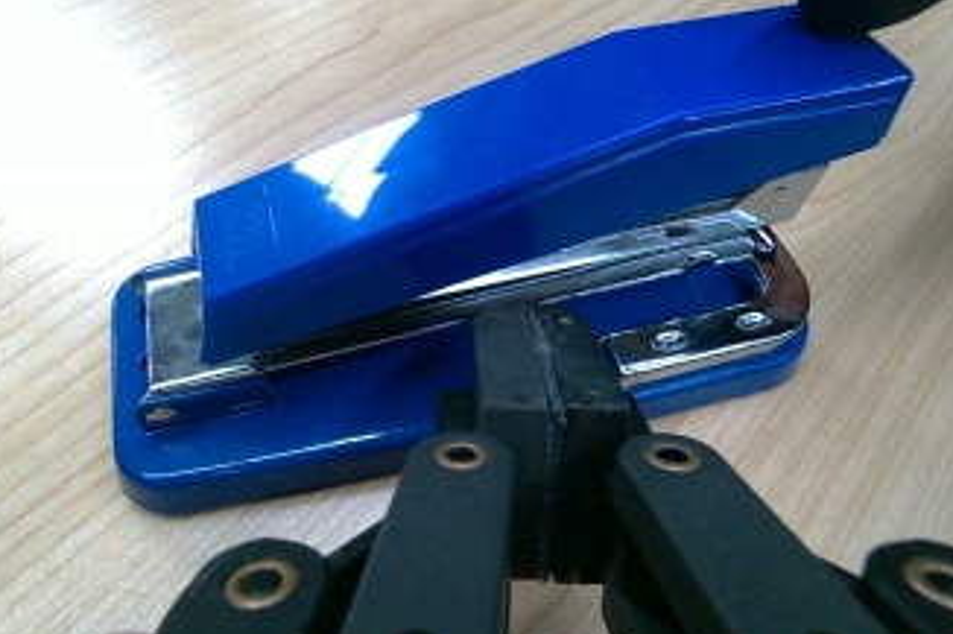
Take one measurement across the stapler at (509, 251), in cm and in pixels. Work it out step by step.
Physical size ≈ 13.1 cm
Edges: (114, 336), (814, 186)
Size in pixels = √((814 - 114)² + (336 - 186)²) = 716 px
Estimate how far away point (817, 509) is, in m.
0.12
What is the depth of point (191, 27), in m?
0.19
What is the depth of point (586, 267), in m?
0.11
